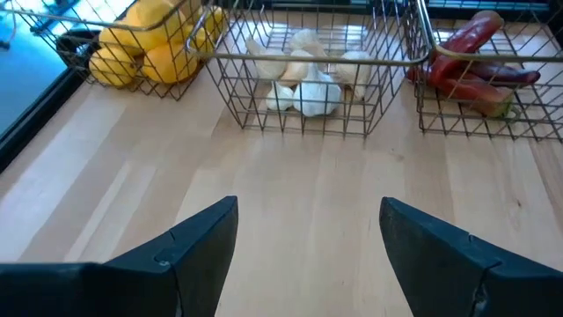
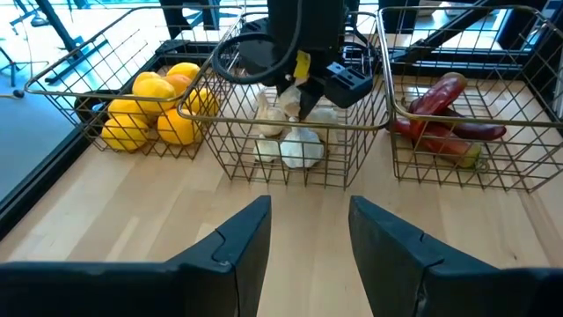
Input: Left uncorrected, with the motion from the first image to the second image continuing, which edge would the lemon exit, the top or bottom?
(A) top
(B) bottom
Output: B
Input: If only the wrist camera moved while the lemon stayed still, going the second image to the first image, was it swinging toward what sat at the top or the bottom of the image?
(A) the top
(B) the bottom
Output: B
